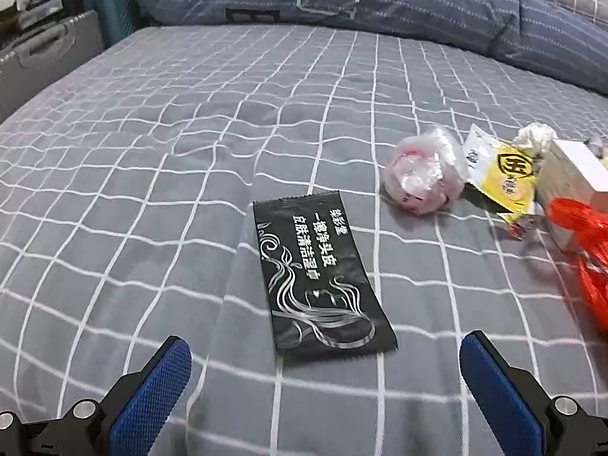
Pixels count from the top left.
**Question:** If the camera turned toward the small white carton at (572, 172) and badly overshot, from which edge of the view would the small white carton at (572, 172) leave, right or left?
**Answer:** Left

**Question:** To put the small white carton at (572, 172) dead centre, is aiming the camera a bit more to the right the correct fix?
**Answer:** Yes

